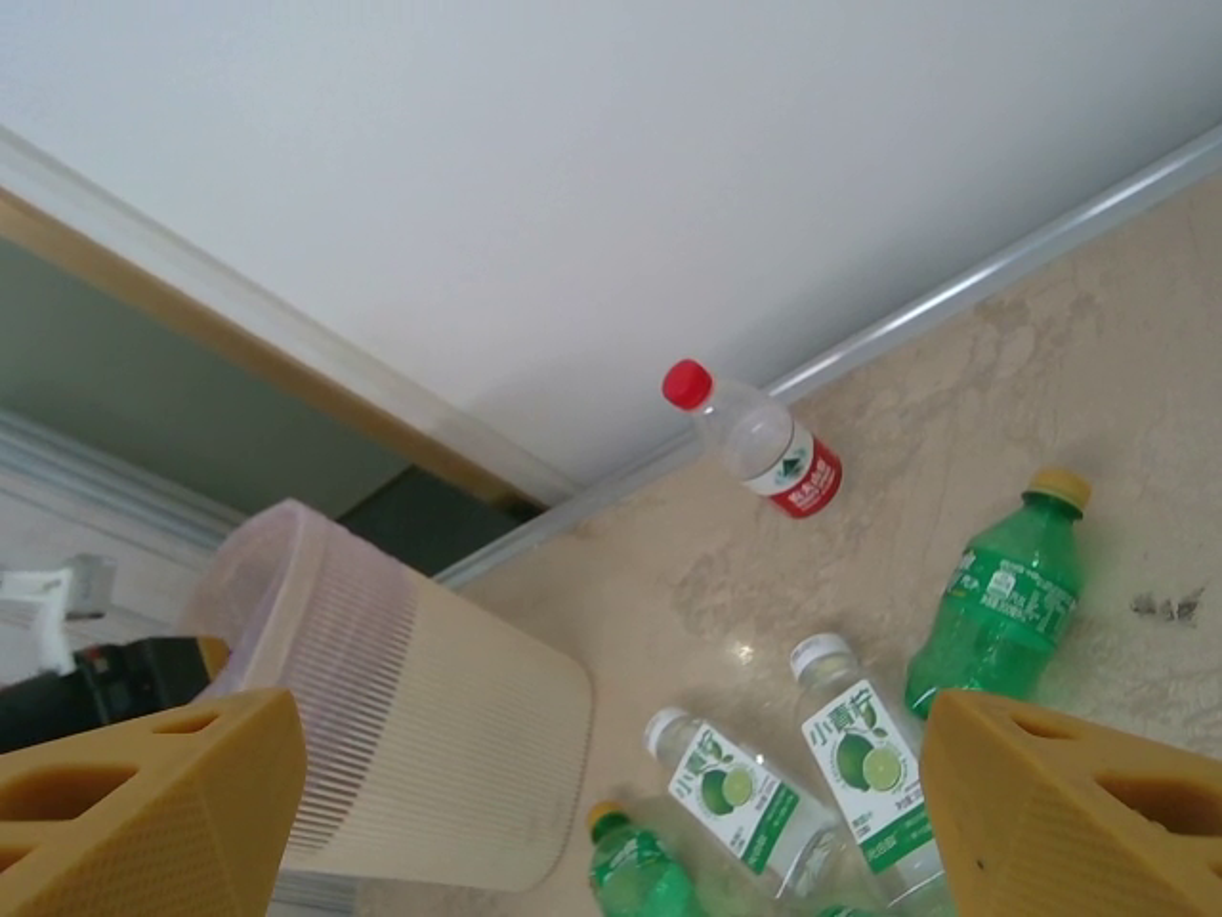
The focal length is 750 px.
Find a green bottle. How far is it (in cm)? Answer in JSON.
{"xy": [1007, 606], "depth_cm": 39.0}
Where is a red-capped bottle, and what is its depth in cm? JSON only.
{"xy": [753, 434], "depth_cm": 52.3}
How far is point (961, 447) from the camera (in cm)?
52.3
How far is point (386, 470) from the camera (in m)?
3.058
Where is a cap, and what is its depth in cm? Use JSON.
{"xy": [690, 383], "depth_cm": 49.4}
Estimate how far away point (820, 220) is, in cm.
63.9
